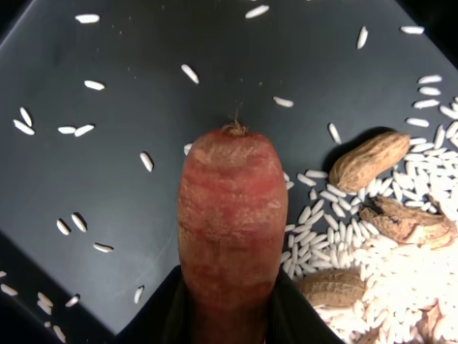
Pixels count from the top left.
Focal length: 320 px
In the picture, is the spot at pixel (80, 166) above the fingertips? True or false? True
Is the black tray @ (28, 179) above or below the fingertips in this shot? Above
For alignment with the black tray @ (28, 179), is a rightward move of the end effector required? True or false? False
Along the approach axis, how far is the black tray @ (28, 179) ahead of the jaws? 1.1 inches
